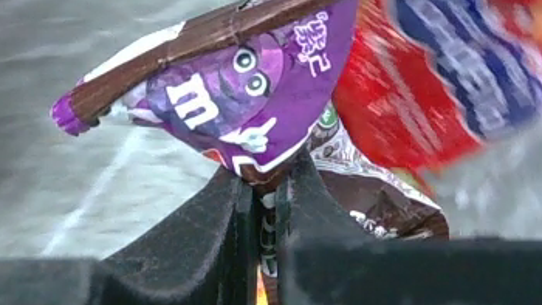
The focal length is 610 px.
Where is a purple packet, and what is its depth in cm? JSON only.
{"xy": [237, 79], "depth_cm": 11.4}
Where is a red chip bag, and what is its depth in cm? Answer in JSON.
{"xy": [496, 10], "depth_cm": 35.5}
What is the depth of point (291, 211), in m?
0.10
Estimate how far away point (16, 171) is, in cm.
34.6
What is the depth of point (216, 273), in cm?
7.1
